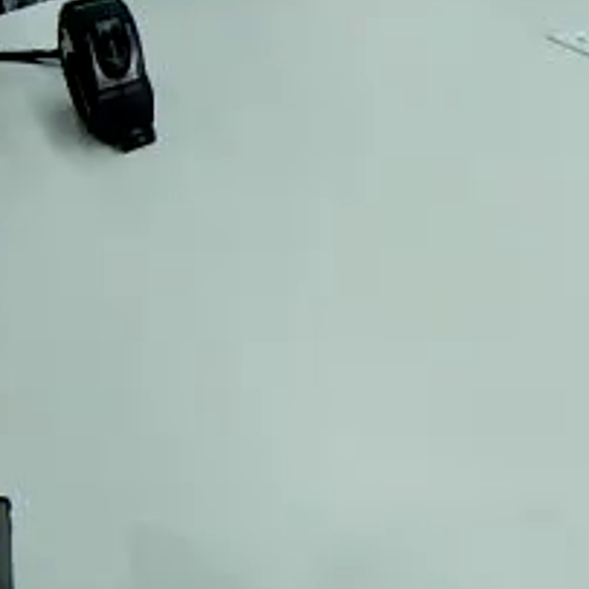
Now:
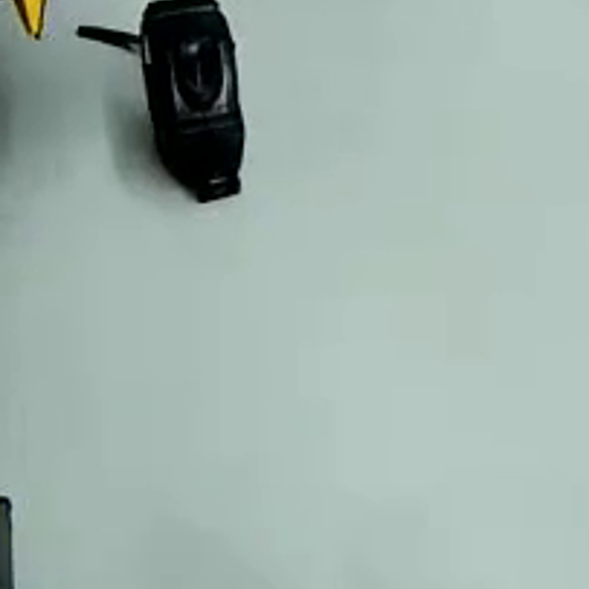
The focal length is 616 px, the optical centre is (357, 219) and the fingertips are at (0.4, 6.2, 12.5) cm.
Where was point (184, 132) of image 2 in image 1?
[103, 97]
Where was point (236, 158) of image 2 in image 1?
[149, 113]
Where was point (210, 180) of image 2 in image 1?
[131, 132]
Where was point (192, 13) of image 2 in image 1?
[101, 4]
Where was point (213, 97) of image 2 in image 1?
[125, 66]
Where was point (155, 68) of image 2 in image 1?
[75, 54]
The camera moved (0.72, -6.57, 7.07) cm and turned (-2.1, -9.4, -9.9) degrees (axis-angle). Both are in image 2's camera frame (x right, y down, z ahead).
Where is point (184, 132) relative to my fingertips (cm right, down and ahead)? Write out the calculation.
Match in image 1: (103, 97)
Lens distortion: too large to triangulate
Depth ≈ 30.1 cm
Right of the camera ≈ -8.8 cm
Down from the camera ≈ -4.4 cm
From the fingertips = (right, down, depth) - fingertips = (-8.8, -4.4, 30.1) - (0.4, 6.2, 12.5) = (-9.2, -10.6, 17.6) cm
Is that point where the fingertips would close? no
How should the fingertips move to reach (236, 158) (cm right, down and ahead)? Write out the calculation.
Match in image 1: (149, 113)
Lens distortion: too large to triangulate
Depth ≈ 31.4 cm
Right of the camera ≈ -6.3 cm
Down from the camera ≈ -3.2 cm
From the fingertips = (right, down, depth) - fingertips = (-6.3, -3.2, 31.4) - (0.4, 6.2, 12.5) = (-6.7, -9.4, 18.9) cm
Is that point where the fingertips would close? no
